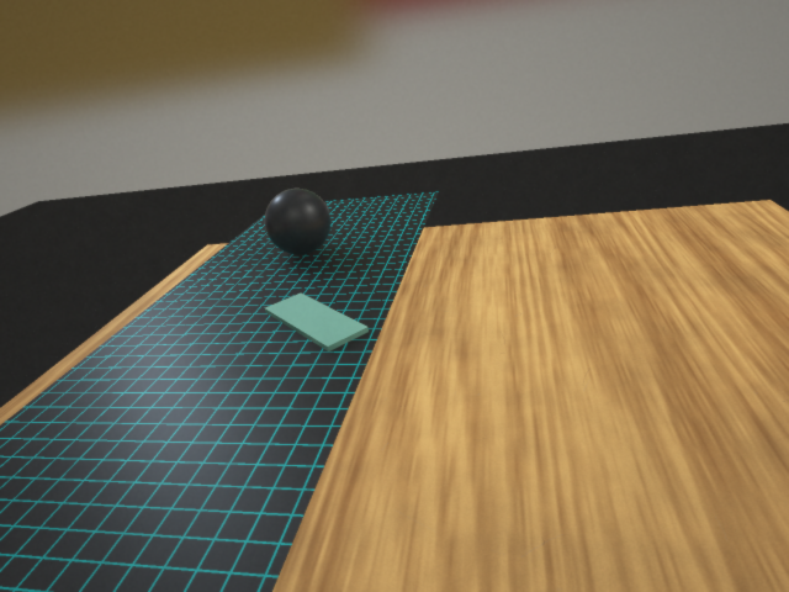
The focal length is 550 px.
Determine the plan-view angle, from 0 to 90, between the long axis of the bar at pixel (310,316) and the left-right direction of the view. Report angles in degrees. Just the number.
51
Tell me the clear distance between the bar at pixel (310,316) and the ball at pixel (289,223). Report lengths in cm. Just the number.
8.4
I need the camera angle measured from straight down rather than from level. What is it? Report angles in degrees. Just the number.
65
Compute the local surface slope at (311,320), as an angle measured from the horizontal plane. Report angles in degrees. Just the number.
0
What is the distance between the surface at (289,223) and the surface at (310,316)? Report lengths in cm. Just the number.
13.7
